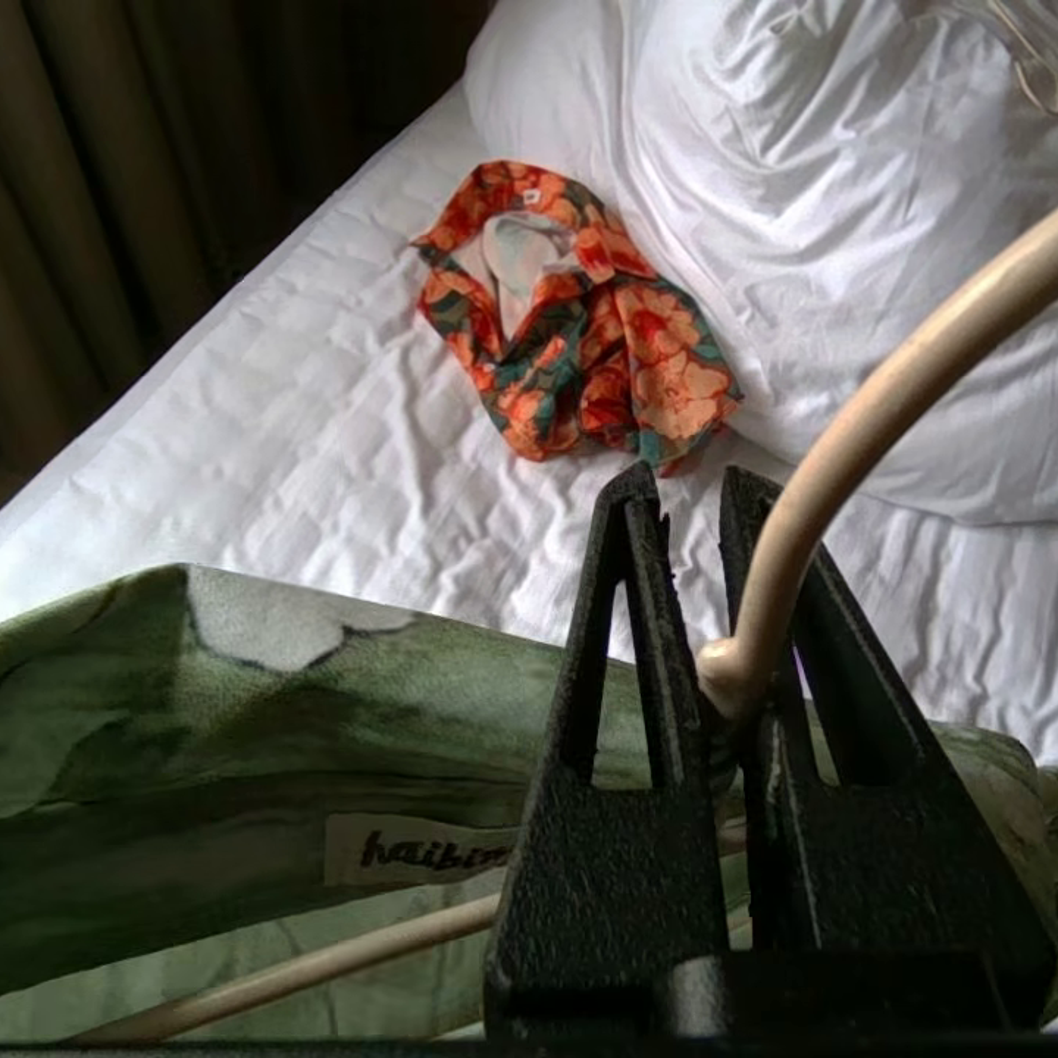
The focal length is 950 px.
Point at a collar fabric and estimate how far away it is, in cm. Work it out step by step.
Pixel: (610, 372)
Opposite edges: (484, 404), (642, 257)
Apparent span = √((642 - 484)² + (404 - 257)²) = 216 px
Real span ≈ 22.9 cm
Distance = focal length × real span / apparent span = 950 × 22.9 / 216 = 100.7 cm
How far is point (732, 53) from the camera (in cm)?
86.5
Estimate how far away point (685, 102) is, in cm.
93.1
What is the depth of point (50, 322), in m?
1.52
